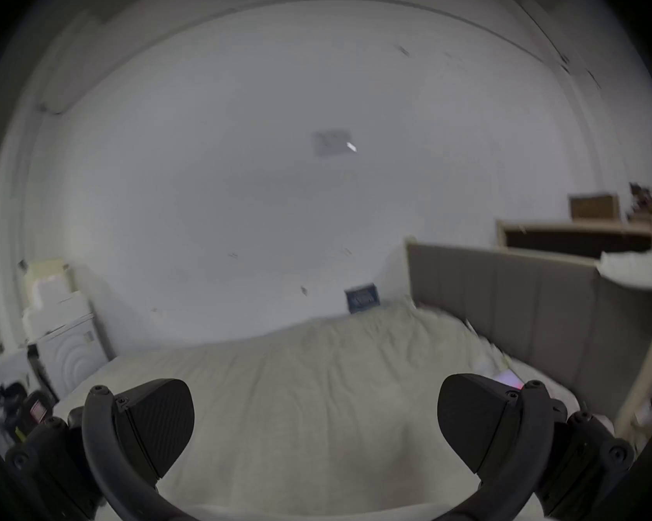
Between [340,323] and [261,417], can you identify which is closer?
[261,417]

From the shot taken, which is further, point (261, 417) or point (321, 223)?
point (321, 223)

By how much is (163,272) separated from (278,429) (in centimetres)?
114.6

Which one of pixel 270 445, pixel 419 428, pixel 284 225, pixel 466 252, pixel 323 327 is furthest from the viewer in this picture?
pixel 284 225

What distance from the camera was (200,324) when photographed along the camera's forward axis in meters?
1.15

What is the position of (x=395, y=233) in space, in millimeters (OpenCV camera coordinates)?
(391, -155, 1208)

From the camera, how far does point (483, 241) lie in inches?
49.82

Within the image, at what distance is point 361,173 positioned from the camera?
3.827 feet

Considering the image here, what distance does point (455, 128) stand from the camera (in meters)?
1.18

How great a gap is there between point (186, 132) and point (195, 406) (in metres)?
1.45

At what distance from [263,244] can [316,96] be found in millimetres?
958

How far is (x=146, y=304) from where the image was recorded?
1102 mm

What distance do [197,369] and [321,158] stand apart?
49.25 inches

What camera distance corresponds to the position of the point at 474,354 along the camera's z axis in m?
0.51

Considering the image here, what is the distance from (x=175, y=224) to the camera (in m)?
1.09

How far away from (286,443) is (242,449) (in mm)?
115

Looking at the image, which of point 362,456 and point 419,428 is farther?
point 419,428

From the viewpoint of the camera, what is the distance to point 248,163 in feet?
3.63

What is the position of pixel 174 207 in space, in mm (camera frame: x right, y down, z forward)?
(-886, -321, 1081)

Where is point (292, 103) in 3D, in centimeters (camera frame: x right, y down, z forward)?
(-18.9, -93.9, 109.8)

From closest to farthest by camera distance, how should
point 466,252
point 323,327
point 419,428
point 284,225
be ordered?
point 419,428 → point 466,252 → point 323,327 → point 284,225

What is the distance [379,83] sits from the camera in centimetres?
111.9

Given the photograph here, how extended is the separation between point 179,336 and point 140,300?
0.38 m
